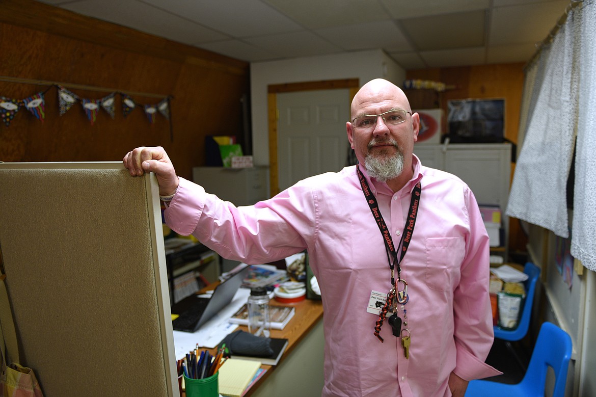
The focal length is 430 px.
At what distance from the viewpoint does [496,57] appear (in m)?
4.71

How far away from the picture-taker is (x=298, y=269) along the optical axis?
8.35 feet

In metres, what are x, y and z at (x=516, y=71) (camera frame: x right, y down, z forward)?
(2.55, -1.48, 5.00)

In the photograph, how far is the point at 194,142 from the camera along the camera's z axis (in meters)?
4.46

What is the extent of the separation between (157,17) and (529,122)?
2817 mm

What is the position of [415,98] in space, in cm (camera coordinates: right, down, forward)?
(129, -109, 470)

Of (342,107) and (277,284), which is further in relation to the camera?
(342,107)

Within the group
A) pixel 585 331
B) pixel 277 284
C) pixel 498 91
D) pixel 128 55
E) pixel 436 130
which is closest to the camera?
pixel 585 331

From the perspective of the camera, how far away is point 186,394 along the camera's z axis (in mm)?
1364

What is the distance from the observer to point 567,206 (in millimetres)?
2055

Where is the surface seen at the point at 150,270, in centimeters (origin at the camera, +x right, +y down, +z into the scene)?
(-36, 18, 105)

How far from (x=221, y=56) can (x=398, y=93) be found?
10.7 feet

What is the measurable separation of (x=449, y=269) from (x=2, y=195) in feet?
4.48

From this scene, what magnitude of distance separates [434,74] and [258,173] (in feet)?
8.43

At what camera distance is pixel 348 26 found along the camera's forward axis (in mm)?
3295

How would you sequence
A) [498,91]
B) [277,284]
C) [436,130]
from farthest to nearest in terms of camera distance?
[498,91]
[436,130]
[277,284]

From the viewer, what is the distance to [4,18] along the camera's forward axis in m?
2.48

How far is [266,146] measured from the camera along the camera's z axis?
479cm

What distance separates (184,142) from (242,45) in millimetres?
1131

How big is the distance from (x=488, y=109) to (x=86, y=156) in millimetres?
3972

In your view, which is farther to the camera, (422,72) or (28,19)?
(422,72)

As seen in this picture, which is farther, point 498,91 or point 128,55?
point 498,91

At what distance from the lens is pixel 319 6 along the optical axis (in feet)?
9.22
